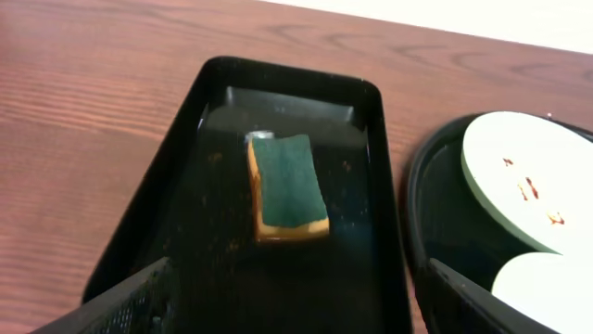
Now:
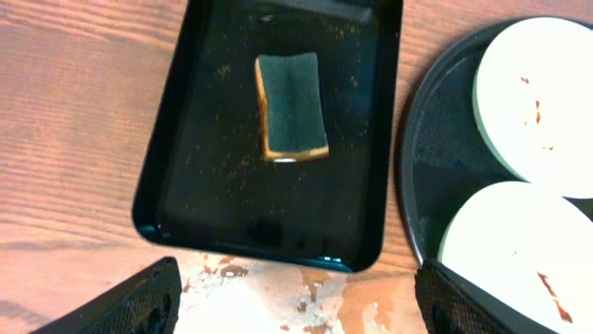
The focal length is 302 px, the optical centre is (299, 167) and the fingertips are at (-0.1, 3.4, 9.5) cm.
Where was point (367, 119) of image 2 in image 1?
[366, 197]
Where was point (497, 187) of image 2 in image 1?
[521, 260]
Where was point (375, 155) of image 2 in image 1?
[381, 232]
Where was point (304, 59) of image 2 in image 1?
[297, 140]
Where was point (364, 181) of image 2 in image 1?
[373, 263]
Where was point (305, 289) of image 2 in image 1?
out of view
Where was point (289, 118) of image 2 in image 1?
[284, 192]
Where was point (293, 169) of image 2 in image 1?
[290, 250]
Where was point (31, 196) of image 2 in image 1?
out of view
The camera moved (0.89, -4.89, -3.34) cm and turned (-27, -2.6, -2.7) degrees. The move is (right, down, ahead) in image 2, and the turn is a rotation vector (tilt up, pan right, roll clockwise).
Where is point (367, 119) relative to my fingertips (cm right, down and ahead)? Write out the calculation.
In image 1: (366, 197)
Lens distortion: small
With the camera's turn undone = (366, 197) rotated by (27, 2.6, 2.7) degrees = (388, 53)
Parallax in y = 53 − 119 = -66 px
Pixels from centre = 53 − 167 = -114 px
Depth = (focal length × move down − pixels from centre × move ahead) / parallax = (302 × (-4.89) − (-114) × (-3.34)) / (-66) = (-1476.78 − 380.76) / (-66) = -1857.54 / (-66) = 28.1 cm
Right of the camera = (x − centre x) × depth / focal length = (367 − 299) × 28.1 / 302 = 6.3 cm
Down from the camera = (y − centre y) × depth / focal length = (119 − 167) × 28.1 / 302 = -4.5 cm
From the fingertips = (right, down, depth) − fingertips = (6.3, -4.5, 28.1) − (-0.1, 3.4, 9.5) = (6.4, -7.9, 18.6) cm
Between the fingers? no
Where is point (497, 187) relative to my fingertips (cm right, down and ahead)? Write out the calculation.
In image 1: (521, 260)
Lens distortion: small
With the camera's turn undone = (521, 260) rotated by (27, 2.6, 2.7) degrees = (532, 126)
Parallax in y = 126 − 187 = -61 px
Pixels from centre = 126 − 167 = -41 px
Depth = (focal length × move down − pixels from centre × move ahead) / parallax = (302 × (-4.89) − (-41) × (-3.34)) / (-61) = (-1476.78 − 136.94) / (-61) = -1613.72 / (-61) = 26.5 cm
Right of the camera ≈ 17.5 cm
Down from the camera ≈ 1.8 cm
From the fingertips = (right, down, depth) − fingertips = (17.5, 1.8, 26.5) − (-0.1, 3.4, 9.5) = (17.6, -1.6, 17.0) cm
Between the fingers? no
